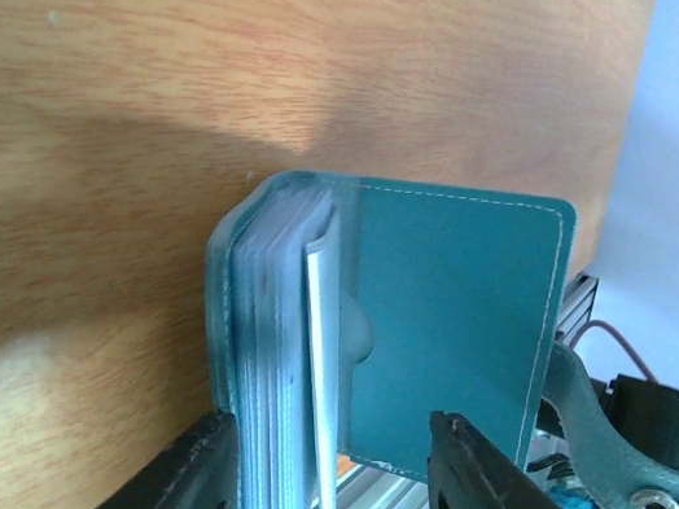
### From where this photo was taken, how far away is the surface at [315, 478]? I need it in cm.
Estimated at 14.3 cm.

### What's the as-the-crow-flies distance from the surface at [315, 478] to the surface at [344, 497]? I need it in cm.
About 11.8 cm.

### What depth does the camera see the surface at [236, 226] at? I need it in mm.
It's about 111 mm away.

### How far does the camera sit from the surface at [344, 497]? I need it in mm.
Close to 246 mm.

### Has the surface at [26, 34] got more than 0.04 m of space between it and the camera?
Yes.

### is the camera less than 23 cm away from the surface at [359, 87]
Yes.

